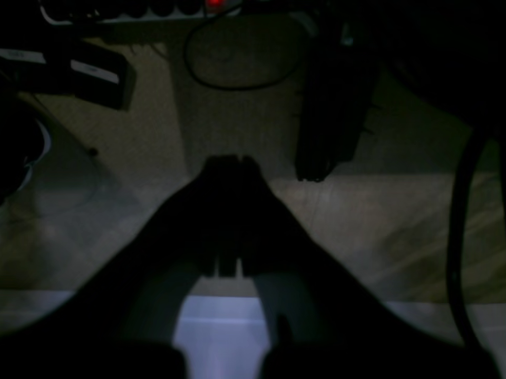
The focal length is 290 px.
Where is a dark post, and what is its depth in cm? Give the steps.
Pixel: (329, 121)
Edges: (302, 106), (366, 116)
Size in the image = sqrt((366 - 302)^2 + (116 - 106)^2) = 65 px
Real size: about 12.2 cm
Distance from the camera = focal length * real size / size in the image = 290 * 12.2 / 65 = 54.4 cm
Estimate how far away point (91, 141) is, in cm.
66.0
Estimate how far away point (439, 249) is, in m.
0.851
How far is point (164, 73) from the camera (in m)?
0.545
